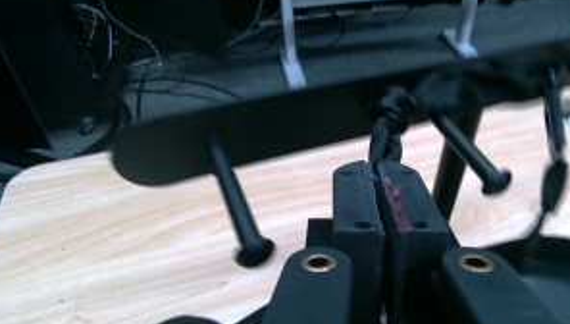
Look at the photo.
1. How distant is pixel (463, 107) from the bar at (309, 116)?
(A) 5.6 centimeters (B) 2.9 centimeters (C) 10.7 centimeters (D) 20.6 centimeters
(A)
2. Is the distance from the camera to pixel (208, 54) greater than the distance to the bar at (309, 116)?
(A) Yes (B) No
(A)
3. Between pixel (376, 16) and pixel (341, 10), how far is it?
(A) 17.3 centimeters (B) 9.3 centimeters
(A)
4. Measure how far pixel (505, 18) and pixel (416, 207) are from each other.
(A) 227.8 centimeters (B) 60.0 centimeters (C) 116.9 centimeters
(A)
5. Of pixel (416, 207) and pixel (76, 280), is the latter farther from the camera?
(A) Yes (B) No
(A)
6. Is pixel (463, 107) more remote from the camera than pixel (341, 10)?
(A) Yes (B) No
(B)
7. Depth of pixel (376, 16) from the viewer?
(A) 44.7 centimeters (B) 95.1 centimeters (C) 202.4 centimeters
(C)
